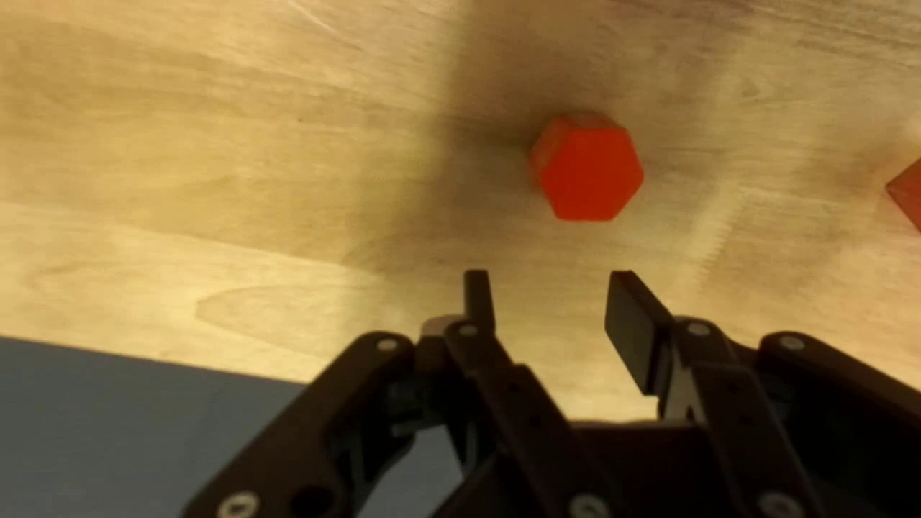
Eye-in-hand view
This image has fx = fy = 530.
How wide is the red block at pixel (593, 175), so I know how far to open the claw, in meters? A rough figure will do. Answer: 0.03 m.
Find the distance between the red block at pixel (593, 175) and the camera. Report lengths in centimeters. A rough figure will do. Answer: 18 cm.
